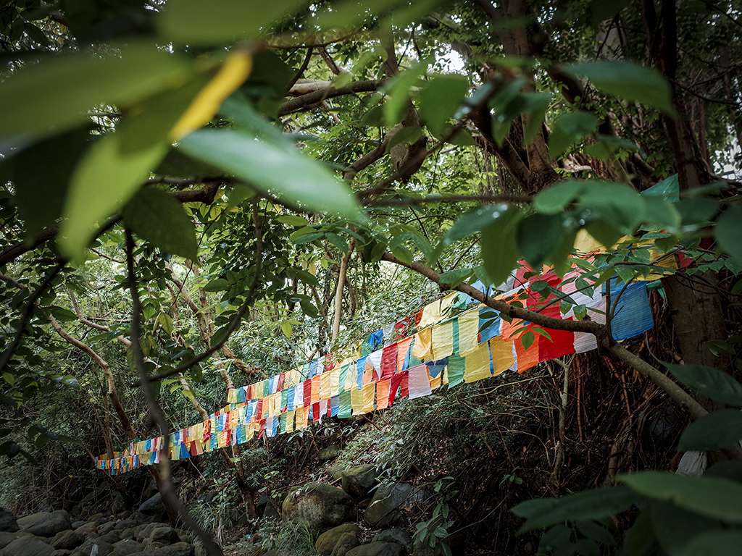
(1) For the log: distance between the thick branch at pixel (574, 327) and the thin twig at pixel (239, 312)?
A. 79 cm
B. 197 cm
C. 50 cm
D. 125 cm
Solution: B
(2) the depth at the thin twig at pixel (239, 312)?
A. 184 cm
B. 116 cm
Solution: A
(3) depth of the thick branch at pixel (574, 327)
A. 459 cm
B. 312 cm
Solution: B
